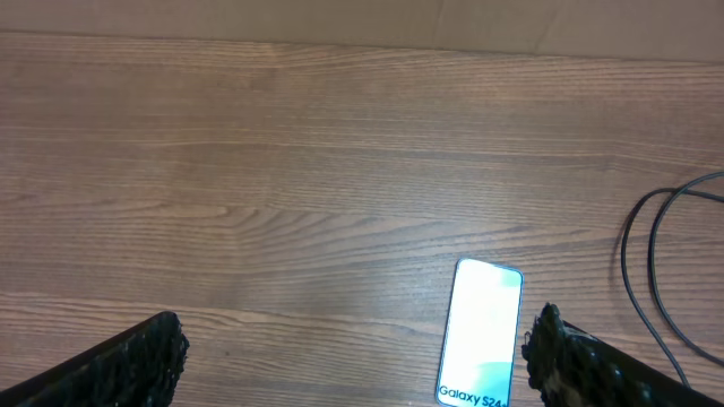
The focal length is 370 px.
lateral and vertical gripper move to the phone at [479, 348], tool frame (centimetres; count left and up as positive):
[-12.6, -24.5]
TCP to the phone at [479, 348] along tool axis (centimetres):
21.8
